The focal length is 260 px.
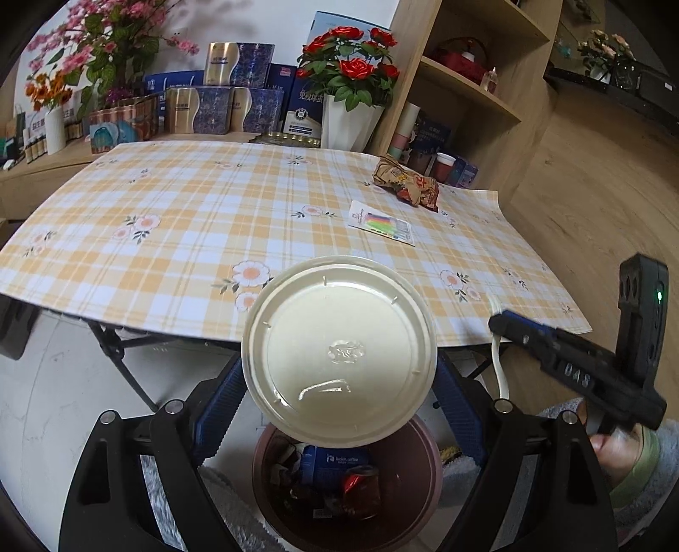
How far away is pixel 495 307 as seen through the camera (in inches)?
13.27

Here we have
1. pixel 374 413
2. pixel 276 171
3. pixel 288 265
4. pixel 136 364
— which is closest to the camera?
pixel 374 413

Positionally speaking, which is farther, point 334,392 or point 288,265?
point 288,265

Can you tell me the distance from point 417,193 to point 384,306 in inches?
16.77

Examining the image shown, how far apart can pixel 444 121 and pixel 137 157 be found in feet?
3.570

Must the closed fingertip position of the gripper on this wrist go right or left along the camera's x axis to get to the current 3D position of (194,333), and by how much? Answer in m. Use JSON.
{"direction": "left", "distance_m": 0.119}

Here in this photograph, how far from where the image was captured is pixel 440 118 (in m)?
0.868

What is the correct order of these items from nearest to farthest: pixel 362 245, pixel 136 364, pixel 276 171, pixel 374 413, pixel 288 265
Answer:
pixel 374 413 → pixel 288 265 → pixel 362 245 → pixel 276 171 → pixel 136 364

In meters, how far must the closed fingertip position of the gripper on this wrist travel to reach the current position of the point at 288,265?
0.169

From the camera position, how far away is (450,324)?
28.4 cm

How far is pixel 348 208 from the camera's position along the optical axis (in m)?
0.418

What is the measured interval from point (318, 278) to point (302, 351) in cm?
3.8

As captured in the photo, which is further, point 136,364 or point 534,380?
point 534,380

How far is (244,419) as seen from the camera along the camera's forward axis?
22.48 inches

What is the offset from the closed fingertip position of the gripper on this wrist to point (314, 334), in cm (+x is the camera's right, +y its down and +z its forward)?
(-1.1, -1.0, -1.1)

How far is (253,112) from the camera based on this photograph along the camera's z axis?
702mm

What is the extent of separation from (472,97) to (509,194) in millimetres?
383

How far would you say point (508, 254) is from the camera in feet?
1.662

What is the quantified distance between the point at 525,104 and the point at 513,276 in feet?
2.130

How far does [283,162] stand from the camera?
514 mm

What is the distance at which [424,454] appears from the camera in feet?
1.032

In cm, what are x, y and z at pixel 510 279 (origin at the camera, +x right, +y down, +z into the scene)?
(32.8, -0.6, 41.8)

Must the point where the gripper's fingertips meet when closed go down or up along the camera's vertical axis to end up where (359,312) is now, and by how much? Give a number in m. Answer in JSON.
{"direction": "up", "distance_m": 0.020}

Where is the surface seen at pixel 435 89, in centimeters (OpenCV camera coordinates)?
(38.9, -76.4, 77.6)

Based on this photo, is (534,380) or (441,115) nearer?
(534,380)

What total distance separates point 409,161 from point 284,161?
0.461 metres

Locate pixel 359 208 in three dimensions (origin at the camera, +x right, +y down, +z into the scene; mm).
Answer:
(37, -123, 427)
